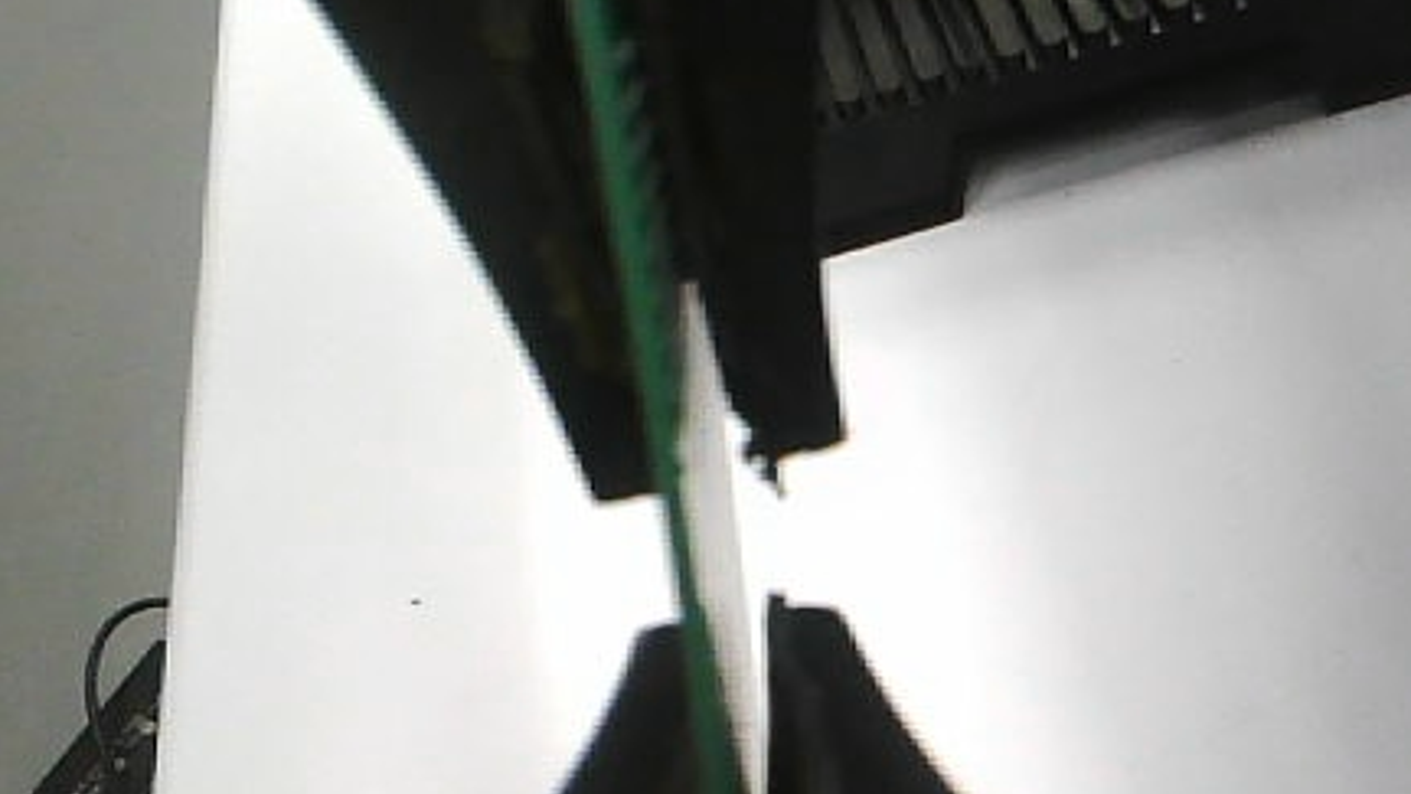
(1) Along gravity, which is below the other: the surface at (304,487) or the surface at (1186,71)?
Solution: The surface at (304,487)
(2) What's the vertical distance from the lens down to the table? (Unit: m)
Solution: Roughly 0.282 metres
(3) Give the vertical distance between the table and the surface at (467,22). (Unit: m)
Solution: Roughly 0.225 metres
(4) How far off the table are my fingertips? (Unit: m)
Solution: Roughly 0.175 metres
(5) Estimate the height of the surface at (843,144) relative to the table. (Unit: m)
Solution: Roughly 0.028 metres
